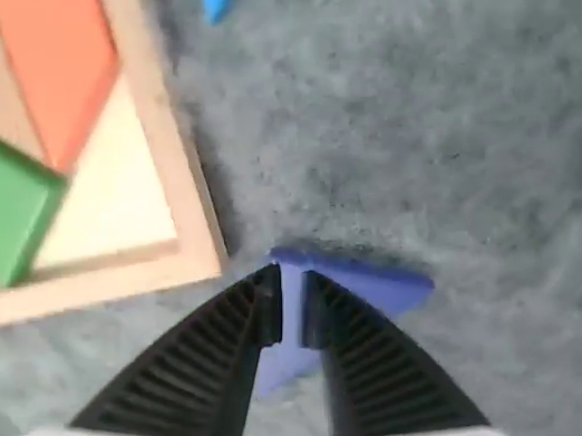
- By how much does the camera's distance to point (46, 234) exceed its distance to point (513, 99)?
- 22 mm
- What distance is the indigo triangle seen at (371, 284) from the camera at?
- 137 mm
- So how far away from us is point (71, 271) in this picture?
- 149 mm
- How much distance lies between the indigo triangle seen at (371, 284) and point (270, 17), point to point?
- 75 mm
